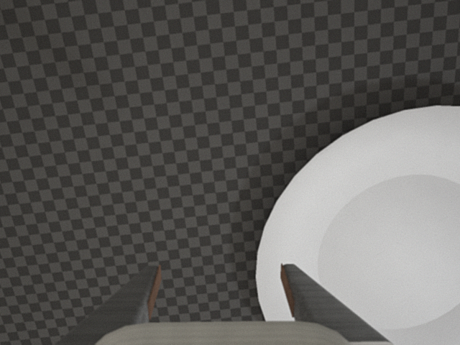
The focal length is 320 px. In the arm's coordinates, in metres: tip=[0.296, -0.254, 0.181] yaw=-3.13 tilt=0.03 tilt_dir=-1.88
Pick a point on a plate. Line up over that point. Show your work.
Plate: at (411, 228)
Where the gripper would land: (218, 202)
Error right in the picture ≈ 0.156 m
Error up in the picture ≈ -0.024 m
Picture right, in the arm's axes = (cos(yaw), sin(yaw)) = (cos(-3.13), sin(-3.13)) = (-1.000, -0.012)
Picture up, in the arm's axes = (-sin(yaw), cos(yaw)) = (0.012, -1.000)
Move = error right × picture right + error up × picture up = 0.156 × (-1.000, -0.012) + (-0.024) × (0.012, -1.000) = (-0.156, 0.022) m
Goal = tip + move = (0.296, -0.254) + (-0.156, 0.022) = (0.140, -0.232) m
Length of the move = √((-0.156)² + 0.022²) = 0.158 m
Lined up already (within 0.02 m)? 0.158 ≥ 0.02, so no
